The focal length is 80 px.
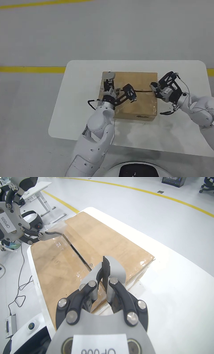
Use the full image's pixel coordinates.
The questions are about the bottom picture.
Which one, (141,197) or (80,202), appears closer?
(141,197)

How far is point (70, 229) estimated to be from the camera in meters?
0.26

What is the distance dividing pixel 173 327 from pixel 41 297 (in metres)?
0.52

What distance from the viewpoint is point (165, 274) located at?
0.955ft

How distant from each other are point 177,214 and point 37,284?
2.02m

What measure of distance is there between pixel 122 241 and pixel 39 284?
44.6cm

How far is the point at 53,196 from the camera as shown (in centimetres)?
261.1

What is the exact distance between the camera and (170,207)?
4.319 feet

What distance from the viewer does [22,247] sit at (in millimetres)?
1609

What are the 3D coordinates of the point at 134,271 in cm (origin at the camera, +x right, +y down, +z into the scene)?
(6.2, 1.6, 15.6)

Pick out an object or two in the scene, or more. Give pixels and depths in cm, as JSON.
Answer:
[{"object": "table", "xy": [167, 277], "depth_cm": 28.5}, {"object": "box", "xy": [100, 241], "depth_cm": 21.3}]

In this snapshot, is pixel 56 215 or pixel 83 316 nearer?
pixel 83 316

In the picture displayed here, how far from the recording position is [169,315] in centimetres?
23.5

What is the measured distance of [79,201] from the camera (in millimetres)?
2030

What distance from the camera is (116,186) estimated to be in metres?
2.08

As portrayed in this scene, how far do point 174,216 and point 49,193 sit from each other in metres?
4.17

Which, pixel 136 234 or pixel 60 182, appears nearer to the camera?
pixel 136 234

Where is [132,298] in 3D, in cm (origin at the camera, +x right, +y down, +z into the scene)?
(2.8, 3.4, 7.6)
